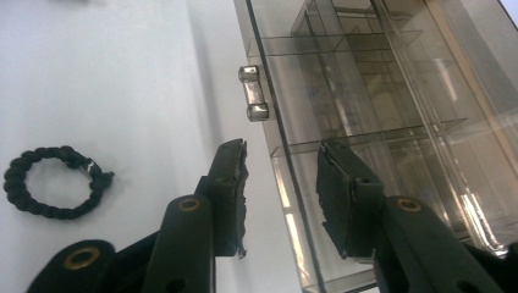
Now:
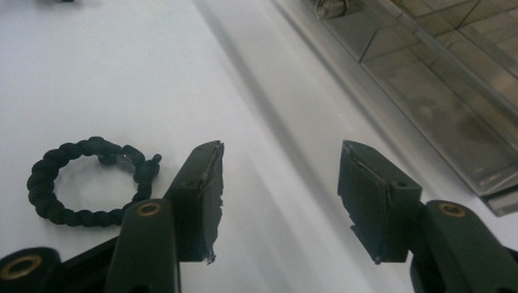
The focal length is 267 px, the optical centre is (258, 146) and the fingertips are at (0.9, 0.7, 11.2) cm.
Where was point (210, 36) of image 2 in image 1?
[193, 61]
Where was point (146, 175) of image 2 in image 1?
[99, 186]
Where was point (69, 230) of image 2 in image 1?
[31, 217]
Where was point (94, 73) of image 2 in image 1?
[82, 79]
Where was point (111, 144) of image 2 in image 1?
[78, 154]
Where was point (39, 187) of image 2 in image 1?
[14, 179]
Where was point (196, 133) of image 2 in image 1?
[151, 154]
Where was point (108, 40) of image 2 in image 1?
[102, 46]
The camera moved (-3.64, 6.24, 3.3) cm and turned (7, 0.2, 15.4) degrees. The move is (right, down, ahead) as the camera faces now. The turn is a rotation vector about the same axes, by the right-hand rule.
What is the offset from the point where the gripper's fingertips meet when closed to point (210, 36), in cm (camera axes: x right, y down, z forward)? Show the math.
Match in image 1: (193, 61)
Lens distortion: small
With the camera's turn undone = (193, 61) rotated by (-7, -0.2, -15.4) degrees = (178, 115)
Shift in y = 115 - 36 = 79 px
Pixels from centre = 115 - 146 = -31 px
Depth = (focal length * move down - pixels from centre * move ahead) / shift = (267 * 6.24 - (-31) * 3.3) / 79 = (1666.08 - (-102.3)) / 79 = 1768.38 / 79 = 22.4 cm
Right of the camera = (x - centre x) * depth / focal length = (210 - 258) * 22.4 / 267 = -4.0 cm
Down from the camera = (y - centre y) * depth / focal length = (36 - 146) * 22.4 / 267 = -9.2 cm
Offset = (right, down, depth) - fingertips = (-4.0, -9.2, 22.4) - (0.9, 0.7, 11.2) = (-4.9, -9.9, 11.2) cm
Between the fingers? no
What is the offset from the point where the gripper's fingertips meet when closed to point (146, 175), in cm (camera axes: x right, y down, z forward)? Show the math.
Match in image 1: (99, 186)
Lens distortion: small
With the camera's turn undone = (99, 186) rotated by (-7, -0.2, -15.4) degrees = (113, 263)
Shift in y = 263 - 175 = 88 px
Pixels from centre = 263 - 146 = 117 px
Depth = (focal length * move down - pixels from centre * move ahead) / shift = (267 * 6.24 - 117 * 3.3) / 88 = (1666.08 - 386.1) / 88 = 1279.98 / 88 = 14.5 cm
Right of the camera = (x - centre x) * depth / focal length = (146 - 258) * 14.5 / 267 = -6.1 cm
Down from the camera = (y - centre y) * depth / focal length = (175 - 146) * 14.5 / 267 = 1.6 cm
Offset = (right, down, depth) - fingertips = (-6.1, 1.6, 14.5) - (0.9, 0.7, 11.2) = (-7.0, 0.9, 3.3) cm
Between the fingers? no
